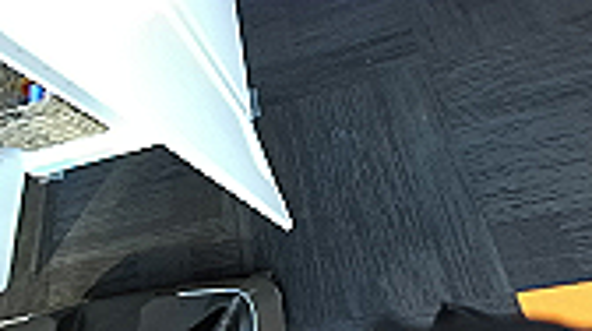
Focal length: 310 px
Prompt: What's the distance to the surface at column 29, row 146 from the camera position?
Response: about 37.7 inches

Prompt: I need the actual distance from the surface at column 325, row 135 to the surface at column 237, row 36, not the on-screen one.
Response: about 18.8 inches

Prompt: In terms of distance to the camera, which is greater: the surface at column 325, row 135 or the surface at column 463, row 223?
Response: the surface at column 325, row 135

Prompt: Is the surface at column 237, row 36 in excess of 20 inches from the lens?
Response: yes

